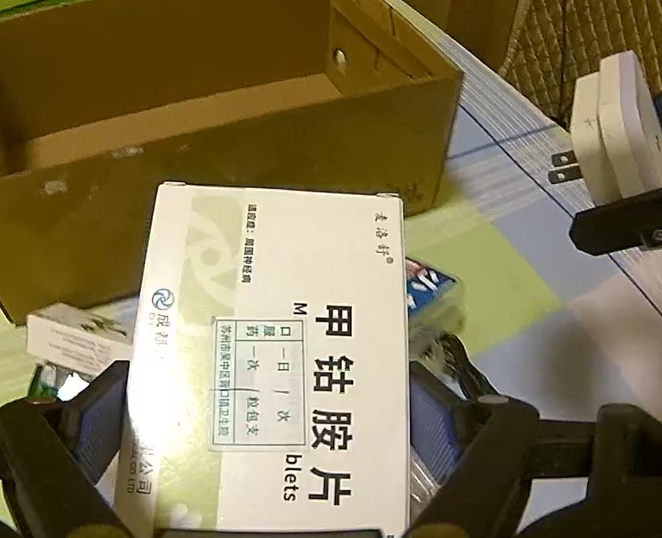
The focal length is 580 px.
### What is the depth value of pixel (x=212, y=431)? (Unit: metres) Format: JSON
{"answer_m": 0.125}

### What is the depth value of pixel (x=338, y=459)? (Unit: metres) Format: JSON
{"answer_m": 0.124}

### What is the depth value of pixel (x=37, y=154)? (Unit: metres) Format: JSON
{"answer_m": 0.503}

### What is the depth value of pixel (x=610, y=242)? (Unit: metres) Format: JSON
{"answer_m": 0.193}

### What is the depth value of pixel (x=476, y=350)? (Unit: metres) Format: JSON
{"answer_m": 0.414}

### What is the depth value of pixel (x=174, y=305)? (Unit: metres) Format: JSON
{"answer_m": 0.137}

